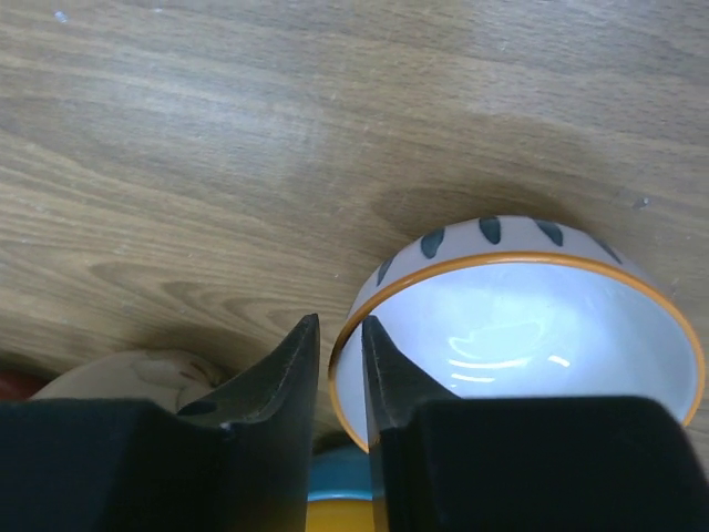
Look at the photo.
**Question:** camera to point (x=246, y=32) distance pls
**Answer:** 0.137 m.

**Question:** So how far away from us is the orange-rimmed bowl at (x=521, y=321) in this picture?
**Answer:** 0.173 m.

**Question:** Can you tell me which is farther away, point (x=73, y=374) or point (x=672, y=203)?
**Answer:** Point (x=73, y=374).

**Question:** Tell me the distance from the viewpoint to point (x=330, y=386).
**Answer:** 0.149 m.

**Question:** Is point (x=377, y=272) more than 0.23 m from where the picture was taken?
**Answer:** No.

**Question:** At what distance from the camera does point (x=269, y=115) appear?
**Answer:** 0.151 m.

